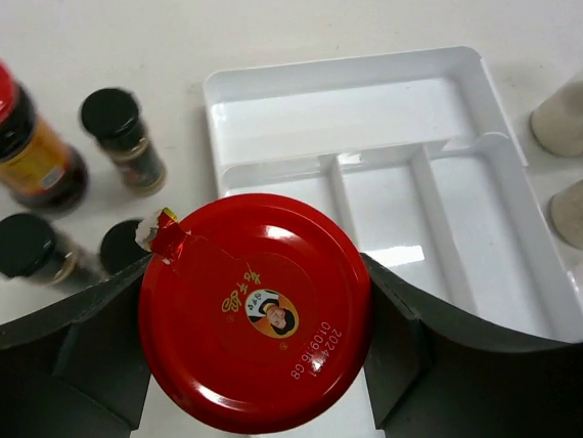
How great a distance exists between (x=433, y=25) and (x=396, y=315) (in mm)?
452

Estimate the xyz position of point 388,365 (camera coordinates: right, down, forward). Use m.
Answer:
(0.025, 0.038, 0.103)

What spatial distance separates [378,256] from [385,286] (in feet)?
0.81

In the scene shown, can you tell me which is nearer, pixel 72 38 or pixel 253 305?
pixel 253 305

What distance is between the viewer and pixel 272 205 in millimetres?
116

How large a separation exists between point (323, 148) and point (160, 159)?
0.15 metres

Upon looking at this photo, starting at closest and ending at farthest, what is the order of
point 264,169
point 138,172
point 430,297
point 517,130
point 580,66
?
point 430,297 < point 138,172 < point 264,169 < point 517,130 < point 580,66

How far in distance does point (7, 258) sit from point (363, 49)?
1.250 ft

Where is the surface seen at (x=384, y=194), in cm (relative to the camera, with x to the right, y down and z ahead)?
(8.5, -2.2, 37.1)

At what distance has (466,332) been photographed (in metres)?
0.08

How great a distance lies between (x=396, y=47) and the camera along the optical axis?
0.44m

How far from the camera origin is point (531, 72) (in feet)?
1.45

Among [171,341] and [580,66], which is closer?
[171,341]

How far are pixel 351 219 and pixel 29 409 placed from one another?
0.29 meters

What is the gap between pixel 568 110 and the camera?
0.37 metres

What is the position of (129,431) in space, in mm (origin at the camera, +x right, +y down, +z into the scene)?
(-45, 59, 108)

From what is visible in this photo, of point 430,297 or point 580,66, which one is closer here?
point 430,297

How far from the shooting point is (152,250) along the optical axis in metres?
0.10

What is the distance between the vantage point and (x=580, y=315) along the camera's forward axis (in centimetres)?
31.8

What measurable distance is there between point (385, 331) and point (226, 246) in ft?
0.16

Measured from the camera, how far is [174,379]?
98mm

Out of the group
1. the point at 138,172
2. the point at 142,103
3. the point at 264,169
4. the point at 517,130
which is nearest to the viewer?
the point at 138,172

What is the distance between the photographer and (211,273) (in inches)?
4.21
